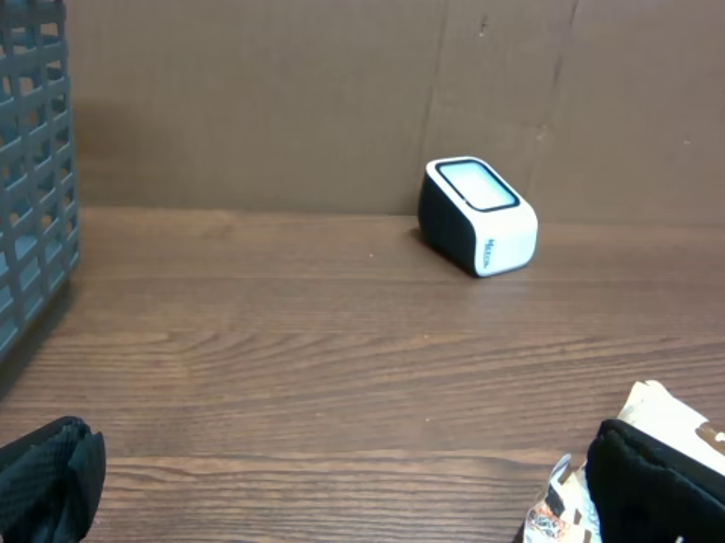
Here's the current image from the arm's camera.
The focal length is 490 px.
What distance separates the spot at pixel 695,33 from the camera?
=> ~576 mm
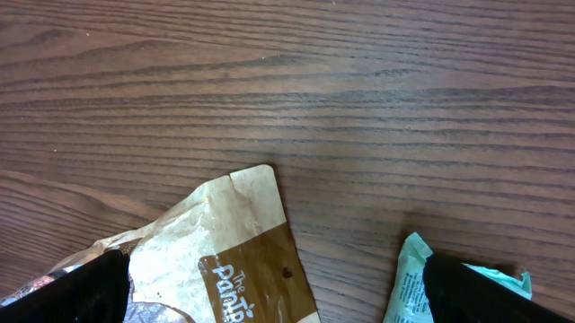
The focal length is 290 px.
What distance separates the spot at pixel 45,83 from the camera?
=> ~230 mm
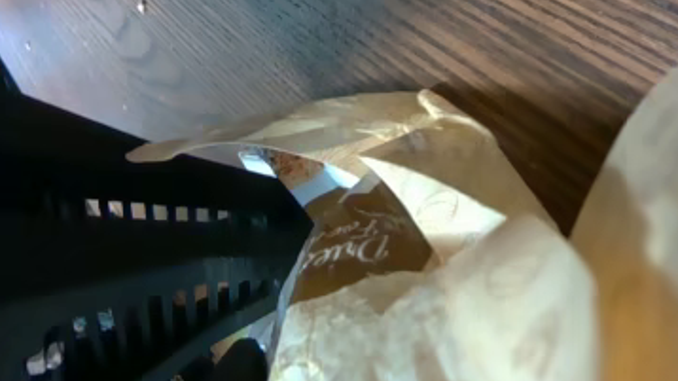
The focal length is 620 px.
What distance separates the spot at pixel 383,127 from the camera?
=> ~122 mm
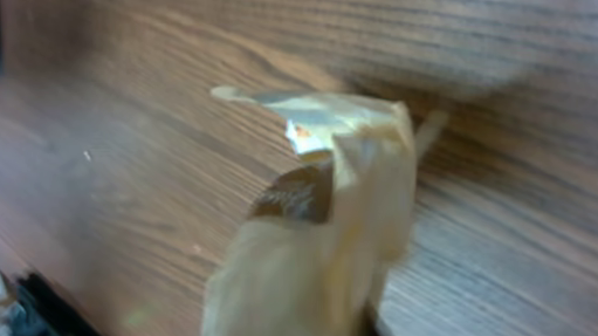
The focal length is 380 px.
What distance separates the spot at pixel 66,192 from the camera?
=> ~405 mm
